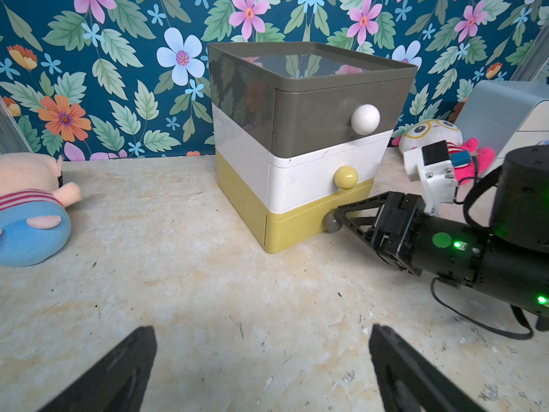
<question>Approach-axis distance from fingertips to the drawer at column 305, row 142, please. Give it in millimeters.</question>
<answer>175 millimeters.</answer>
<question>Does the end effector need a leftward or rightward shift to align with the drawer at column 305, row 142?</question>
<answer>Right.</answer>
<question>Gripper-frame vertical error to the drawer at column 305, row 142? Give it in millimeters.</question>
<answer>Up 37 millimeters.</answer>
